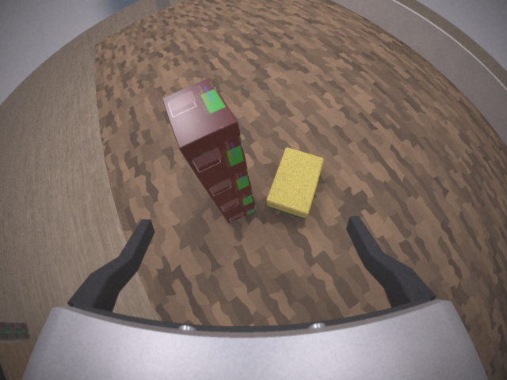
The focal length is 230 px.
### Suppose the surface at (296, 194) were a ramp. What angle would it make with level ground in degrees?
0 degrees

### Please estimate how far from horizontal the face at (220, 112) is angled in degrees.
0 degrees

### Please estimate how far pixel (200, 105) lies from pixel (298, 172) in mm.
215 millimeters

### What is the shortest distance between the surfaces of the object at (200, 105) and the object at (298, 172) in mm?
18 millimeters

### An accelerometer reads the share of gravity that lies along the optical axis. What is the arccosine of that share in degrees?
23 degrees

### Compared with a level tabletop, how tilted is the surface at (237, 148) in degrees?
90 degrees

